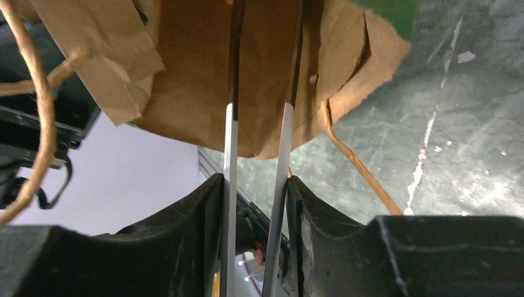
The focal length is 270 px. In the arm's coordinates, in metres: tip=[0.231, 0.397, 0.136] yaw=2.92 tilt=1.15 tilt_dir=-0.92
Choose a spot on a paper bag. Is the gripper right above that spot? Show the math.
Paper bag: pixel (97, 28)
Where the gripper would land: (398, 151)
Gap right in the picture ≈ -0.037 m
Gap up in the picture ≈ 0.080 m
Picture right, in the arm's axes = (cos(yaw), sin(yaw)) = (cos(2.92), sin(2.92)) = (-0.976, 0.220)
Picture up, in the arm's axes = (-sin(yaw), cos(yaw)) = (-0.220, -0.976)
Move = gap right × picture right + gap up × picture up = -0.037 × (-0.976, 0.220) + 0.080 × (-0.220, -0.976) = (0.019, -0.086) m
New position = tip + move = (0.231, 0.397) + (0.019, -0.086) = (0.250, 0.311) m
Distance to move = √(0.019² + (-0.086)²) = 0.088 m
Lined up (within 0.02 m)? 0.088 ≥ 0.02, so no
